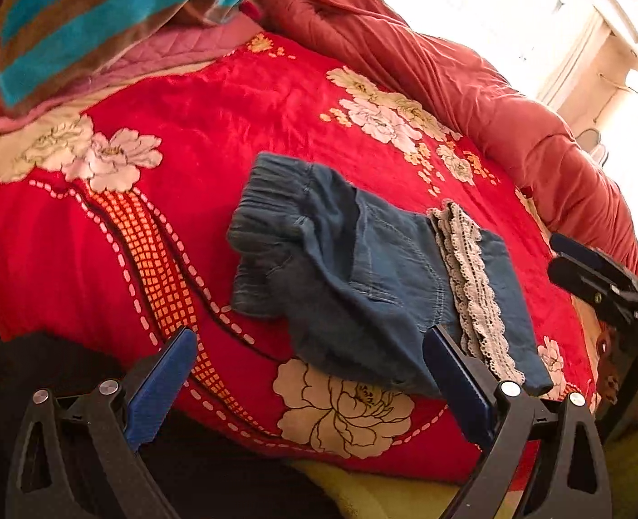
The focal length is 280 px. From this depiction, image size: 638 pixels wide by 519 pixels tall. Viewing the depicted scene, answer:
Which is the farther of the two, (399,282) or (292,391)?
(399,282)

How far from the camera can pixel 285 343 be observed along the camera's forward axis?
0.516 ft

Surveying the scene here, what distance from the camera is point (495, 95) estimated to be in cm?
57.7

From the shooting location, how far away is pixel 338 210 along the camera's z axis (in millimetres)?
182

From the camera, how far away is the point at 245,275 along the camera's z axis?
5.98 inches

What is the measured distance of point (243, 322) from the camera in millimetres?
153

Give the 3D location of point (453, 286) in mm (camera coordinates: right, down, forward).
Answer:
(124, 25, 237)

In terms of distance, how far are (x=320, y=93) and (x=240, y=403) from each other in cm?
45.1

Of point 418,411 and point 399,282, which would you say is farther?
point 399,282

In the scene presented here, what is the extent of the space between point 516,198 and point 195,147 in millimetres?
713

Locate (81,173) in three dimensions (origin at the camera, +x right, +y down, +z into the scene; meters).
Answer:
(-0.181, -0.066, 0.149)

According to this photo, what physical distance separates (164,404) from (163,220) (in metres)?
0.128

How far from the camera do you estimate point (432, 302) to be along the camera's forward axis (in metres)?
0.217

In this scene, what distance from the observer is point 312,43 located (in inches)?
22.16

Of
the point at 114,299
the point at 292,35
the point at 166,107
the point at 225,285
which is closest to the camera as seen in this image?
the point at 114,299

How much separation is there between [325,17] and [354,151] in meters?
0.569

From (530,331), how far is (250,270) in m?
0.332

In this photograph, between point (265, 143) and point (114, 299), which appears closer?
point (114, 299)

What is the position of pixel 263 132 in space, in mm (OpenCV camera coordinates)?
(-61, -142, 286)

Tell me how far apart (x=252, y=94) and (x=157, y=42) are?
0.223 meters

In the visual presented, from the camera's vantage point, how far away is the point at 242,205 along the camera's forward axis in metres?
0.144

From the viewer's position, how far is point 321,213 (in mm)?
163

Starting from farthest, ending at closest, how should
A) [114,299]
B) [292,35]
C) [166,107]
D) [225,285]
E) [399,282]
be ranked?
[292,35] → [166,107] → [399,282] → [225,285] → [114,299]
